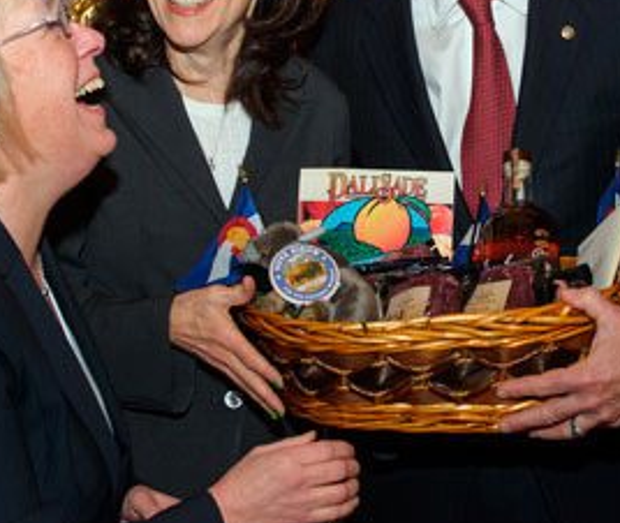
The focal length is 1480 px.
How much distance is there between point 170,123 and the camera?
2.47 meters

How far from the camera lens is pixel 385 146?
2661mm

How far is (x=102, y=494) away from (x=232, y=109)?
0.83 metres

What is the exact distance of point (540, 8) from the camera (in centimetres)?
258

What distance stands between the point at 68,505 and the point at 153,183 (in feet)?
2.29

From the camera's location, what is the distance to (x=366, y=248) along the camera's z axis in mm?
2141

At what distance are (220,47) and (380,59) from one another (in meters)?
0.31

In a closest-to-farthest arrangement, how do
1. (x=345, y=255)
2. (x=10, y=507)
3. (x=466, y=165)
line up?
(x=10, y=507) → (x=345, y=255) → (x=466, y=165)

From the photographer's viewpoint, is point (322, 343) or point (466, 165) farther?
point (466, 165)

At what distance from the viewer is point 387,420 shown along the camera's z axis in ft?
6.35

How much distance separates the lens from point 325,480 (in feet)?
6.42

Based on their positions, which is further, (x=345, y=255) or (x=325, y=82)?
(x=325, y=82)

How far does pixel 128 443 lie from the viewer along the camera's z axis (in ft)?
7.24

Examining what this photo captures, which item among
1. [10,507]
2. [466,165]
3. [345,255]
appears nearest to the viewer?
[10,507]

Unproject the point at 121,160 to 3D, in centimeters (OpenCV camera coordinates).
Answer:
(-31, -17, 246)

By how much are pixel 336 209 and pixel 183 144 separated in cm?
37

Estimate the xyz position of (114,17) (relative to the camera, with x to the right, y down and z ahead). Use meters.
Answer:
(-0.34, -0.43, 2.60)

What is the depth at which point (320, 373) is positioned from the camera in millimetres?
1971

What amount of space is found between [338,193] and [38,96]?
1.70 feet

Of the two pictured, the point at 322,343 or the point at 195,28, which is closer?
the point at 322,343

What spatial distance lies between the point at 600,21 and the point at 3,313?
1.27 m

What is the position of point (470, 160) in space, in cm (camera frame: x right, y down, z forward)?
(28, -17, 257)

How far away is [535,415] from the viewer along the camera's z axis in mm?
1974
